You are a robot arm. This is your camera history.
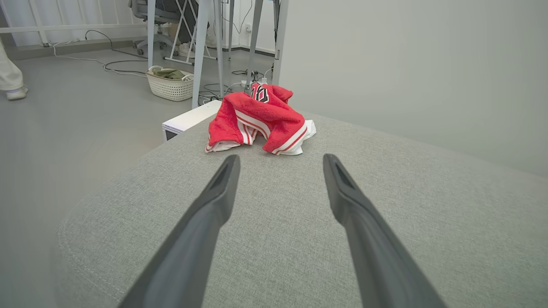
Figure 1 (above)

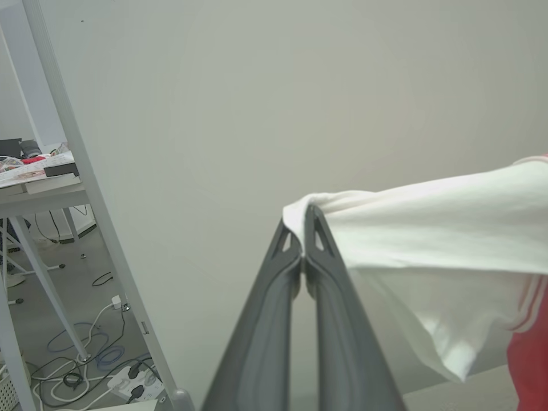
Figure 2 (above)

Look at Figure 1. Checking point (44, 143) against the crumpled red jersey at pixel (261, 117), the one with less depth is the crumpled red jersey at pixel (261, 117).
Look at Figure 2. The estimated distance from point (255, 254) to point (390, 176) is 29.2 centimeters.
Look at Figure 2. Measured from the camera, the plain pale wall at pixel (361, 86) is 44.2 centimeters away.
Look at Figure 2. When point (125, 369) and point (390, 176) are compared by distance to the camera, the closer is point (390, 176).
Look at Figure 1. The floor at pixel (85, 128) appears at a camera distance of 100.9 centimeters.
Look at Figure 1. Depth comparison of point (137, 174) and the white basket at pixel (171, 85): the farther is the white basket at pixel (171, 85).
